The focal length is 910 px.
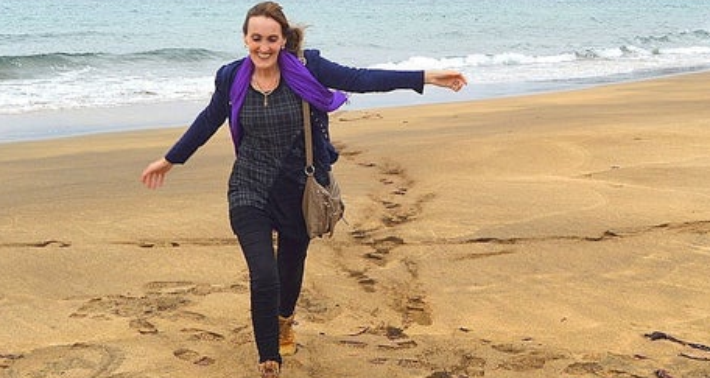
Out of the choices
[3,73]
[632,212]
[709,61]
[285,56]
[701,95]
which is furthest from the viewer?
[709,61]

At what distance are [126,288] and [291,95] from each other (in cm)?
189

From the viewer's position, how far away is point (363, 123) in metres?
12.5

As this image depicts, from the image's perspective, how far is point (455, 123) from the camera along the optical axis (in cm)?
1226

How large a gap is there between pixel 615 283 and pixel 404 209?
7.17 ft

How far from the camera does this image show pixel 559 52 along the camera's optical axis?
31440 millimetres

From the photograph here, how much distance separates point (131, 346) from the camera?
13.7 ft

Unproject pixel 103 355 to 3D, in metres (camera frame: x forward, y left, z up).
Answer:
(4.07, 1.12, -0.74)

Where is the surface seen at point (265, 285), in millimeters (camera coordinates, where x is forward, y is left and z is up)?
(3612, 354, -381)

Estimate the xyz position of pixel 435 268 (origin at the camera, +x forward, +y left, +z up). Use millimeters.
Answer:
(5394, -477, -471)

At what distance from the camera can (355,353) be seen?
13.5 ft

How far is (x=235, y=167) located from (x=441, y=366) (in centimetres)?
122

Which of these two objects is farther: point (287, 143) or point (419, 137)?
point (419, 137)

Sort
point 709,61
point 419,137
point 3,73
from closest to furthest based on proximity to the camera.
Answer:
point 419,137
point 3,73
point 709,61

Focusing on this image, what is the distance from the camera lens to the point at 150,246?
5.83 metres

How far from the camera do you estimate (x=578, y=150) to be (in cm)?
900

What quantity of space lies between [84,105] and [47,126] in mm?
3206

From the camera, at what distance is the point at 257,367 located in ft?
12.8

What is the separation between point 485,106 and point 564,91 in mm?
4123

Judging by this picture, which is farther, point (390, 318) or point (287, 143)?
point (390, 318)

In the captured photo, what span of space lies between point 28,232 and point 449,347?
3346 millimetres

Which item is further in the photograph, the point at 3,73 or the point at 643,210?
the point at 3,73

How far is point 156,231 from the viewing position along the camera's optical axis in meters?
6.23
